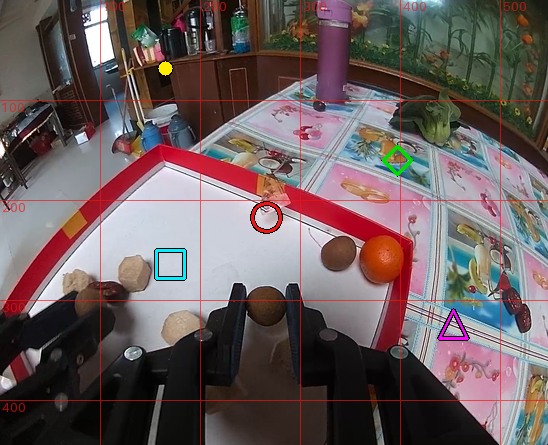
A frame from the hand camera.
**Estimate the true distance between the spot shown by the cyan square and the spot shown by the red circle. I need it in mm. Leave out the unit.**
87

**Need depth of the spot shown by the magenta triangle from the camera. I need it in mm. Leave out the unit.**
133

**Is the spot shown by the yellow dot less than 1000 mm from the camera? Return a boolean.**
false

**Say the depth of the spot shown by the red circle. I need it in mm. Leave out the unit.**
197

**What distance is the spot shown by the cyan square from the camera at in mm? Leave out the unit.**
162

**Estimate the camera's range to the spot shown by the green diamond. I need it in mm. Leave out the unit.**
276

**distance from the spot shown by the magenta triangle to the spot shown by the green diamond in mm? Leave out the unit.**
218

